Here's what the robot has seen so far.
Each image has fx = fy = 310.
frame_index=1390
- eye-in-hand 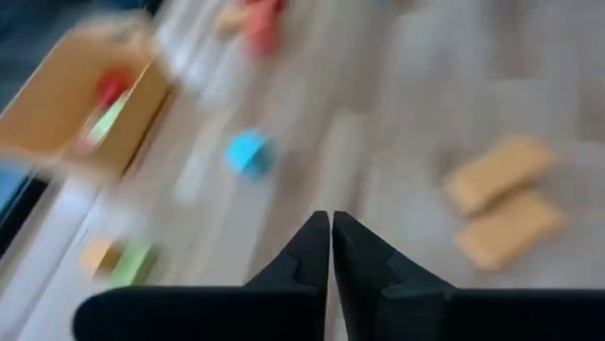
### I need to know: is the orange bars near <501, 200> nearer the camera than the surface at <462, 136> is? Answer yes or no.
Yes.

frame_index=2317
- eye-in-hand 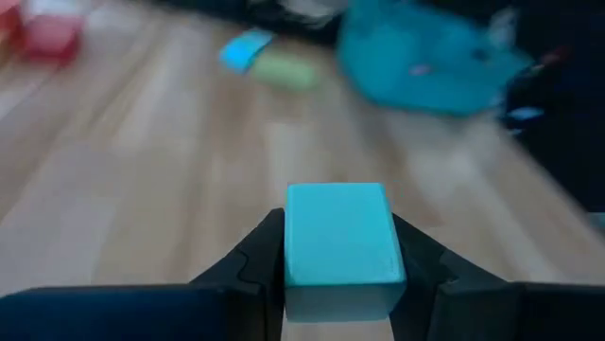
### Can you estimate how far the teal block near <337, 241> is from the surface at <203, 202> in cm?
12.2 cm.

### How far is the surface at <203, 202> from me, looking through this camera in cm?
17.8 cm.

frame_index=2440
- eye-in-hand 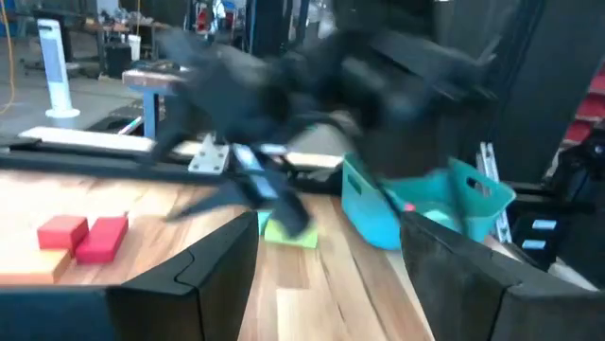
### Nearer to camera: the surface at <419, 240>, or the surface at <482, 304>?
The surface at <482, 304>.

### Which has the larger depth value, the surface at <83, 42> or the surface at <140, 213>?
The surface at <83, 42>.

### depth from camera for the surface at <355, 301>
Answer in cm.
29.1 cm.

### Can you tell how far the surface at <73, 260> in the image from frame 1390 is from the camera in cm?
33.2 cm.

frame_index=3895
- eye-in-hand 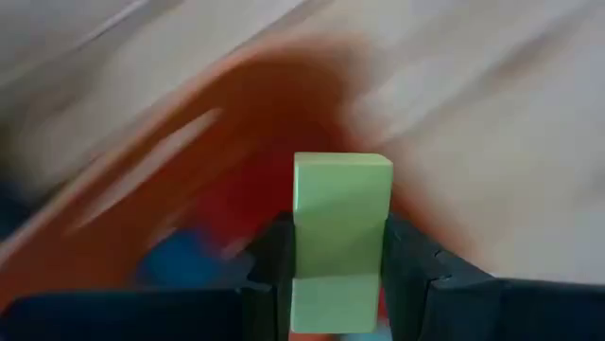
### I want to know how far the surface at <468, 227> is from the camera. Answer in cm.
20.3 cm.

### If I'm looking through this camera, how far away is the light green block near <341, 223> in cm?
9.7 cm.

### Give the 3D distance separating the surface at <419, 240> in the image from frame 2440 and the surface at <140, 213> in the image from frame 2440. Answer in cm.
36.9 cm.

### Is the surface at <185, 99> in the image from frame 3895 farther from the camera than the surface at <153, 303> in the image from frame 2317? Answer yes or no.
Yes.

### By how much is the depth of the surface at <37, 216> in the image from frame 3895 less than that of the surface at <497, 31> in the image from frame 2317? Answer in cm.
28.1 cm.

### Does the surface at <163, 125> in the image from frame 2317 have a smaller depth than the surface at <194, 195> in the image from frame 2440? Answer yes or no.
Yes.

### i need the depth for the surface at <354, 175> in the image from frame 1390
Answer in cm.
28.3 cm.

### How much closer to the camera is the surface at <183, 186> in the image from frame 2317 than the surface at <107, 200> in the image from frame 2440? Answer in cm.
20.6 cm.

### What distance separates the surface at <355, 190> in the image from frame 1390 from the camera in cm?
27.7 cm.

